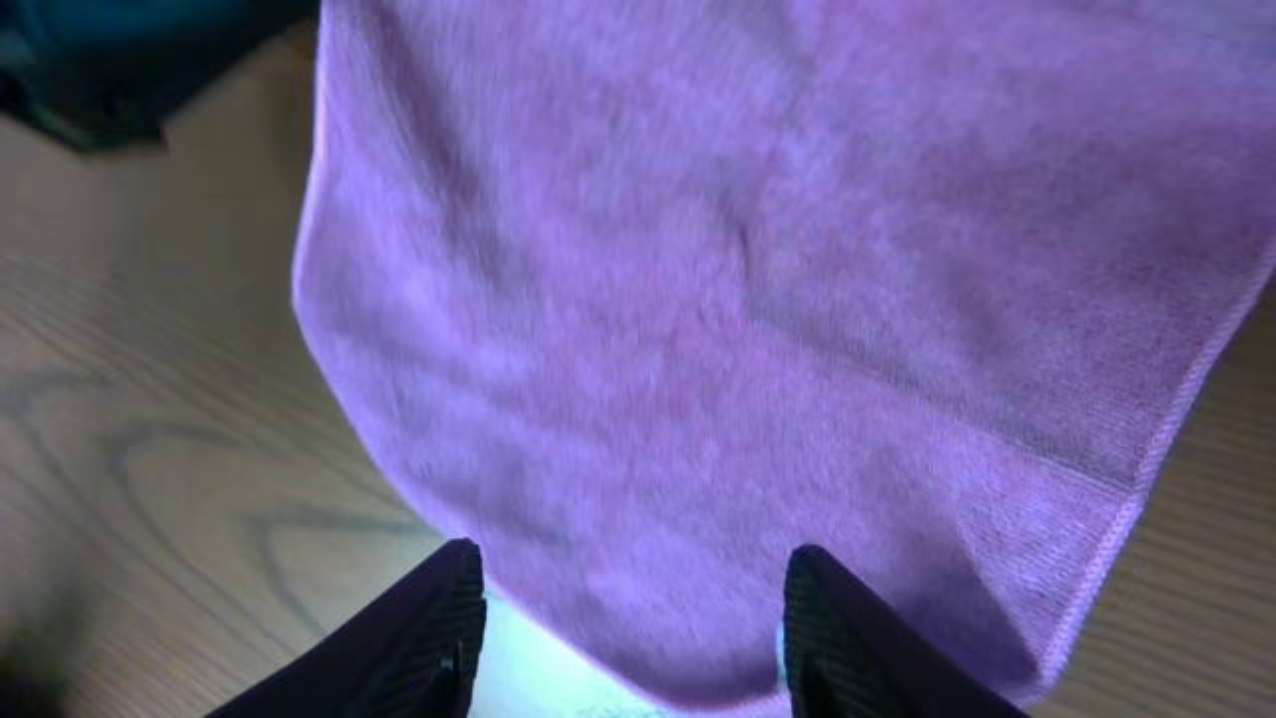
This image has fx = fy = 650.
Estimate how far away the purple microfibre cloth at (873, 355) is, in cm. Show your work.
Physical size ≈ 33.0 cm
Endpoints: (316, 355), (1217, 355)
Apparent size = 1217 - 316 = 901 px
Distance from the camera = focal length * physical size / apparent size = 650 * 33.0 / 901 = 23.8 cm
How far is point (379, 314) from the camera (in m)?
0.286
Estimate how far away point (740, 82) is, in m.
0.235
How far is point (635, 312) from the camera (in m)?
0.246
